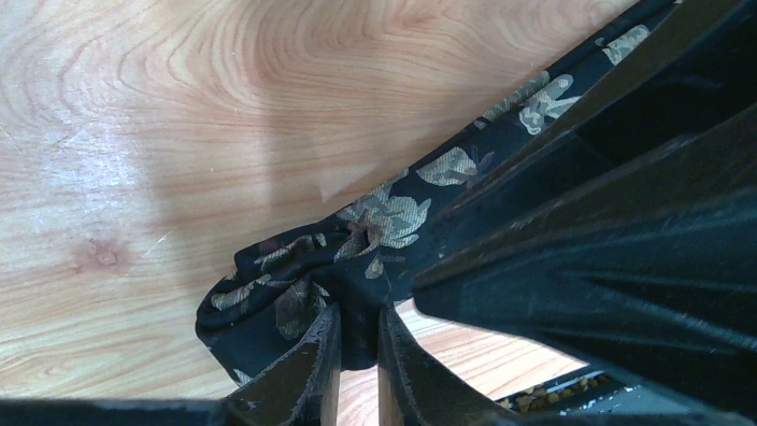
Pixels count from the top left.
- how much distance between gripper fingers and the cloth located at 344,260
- roughly 2.2 centimetres
